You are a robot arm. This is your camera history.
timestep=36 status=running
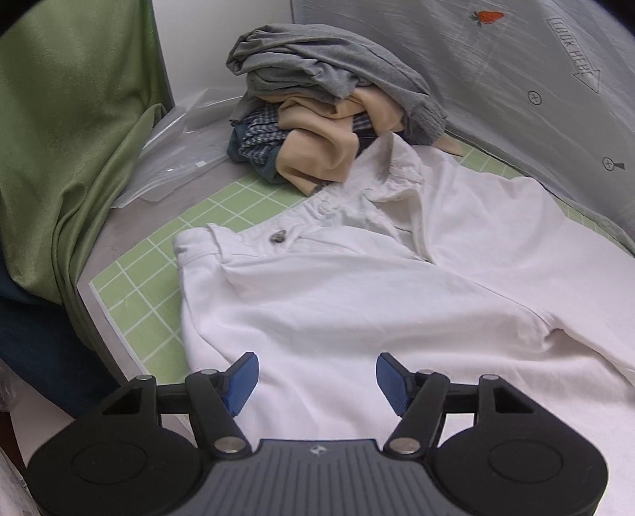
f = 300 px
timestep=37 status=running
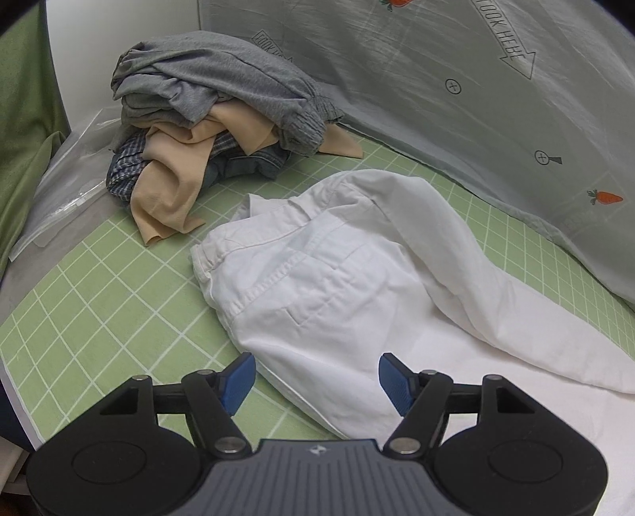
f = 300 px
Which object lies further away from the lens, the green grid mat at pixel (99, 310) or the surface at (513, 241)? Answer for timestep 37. The surface at (513, 241) is more distant.
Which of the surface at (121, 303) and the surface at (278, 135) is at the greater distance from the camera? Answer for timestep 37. The surface at (278, 135) is further.
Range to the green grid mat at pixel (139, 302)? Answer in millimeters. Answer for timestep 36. It's roughly 253 mm from the lens.
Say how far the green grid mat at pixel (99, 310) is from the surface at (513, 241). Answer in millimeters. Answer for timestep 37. roughly 576 mm
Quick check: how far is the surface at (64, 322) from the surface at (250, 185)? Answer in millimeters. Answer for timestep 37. Straight line: 296 mm.
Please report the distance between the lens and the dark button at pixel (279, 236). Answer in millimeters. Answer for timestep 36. I'd say 296 mm.
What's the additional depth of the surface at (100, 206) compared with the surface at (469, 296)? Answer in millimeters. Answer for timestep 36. 100 mm.
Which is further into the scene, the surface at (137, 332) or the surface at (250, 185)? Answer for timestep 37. The surface at (250, 185).
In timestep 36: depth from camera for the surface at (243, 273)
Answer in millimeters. 227 mm from the camera.
